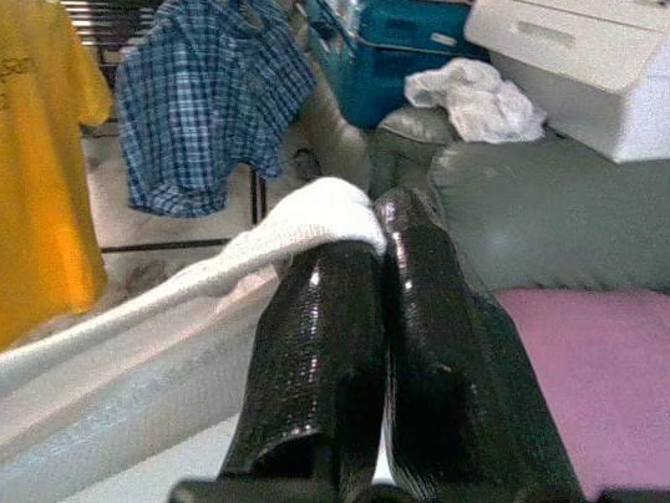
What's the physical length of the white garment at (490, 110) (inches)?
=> Approx. 7.8 inches.
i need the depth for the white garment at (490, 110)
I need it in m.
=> Approx. 0.776 metres.
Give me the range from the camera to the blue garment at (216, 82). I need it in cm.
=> Approx. 76.1 centimetres.
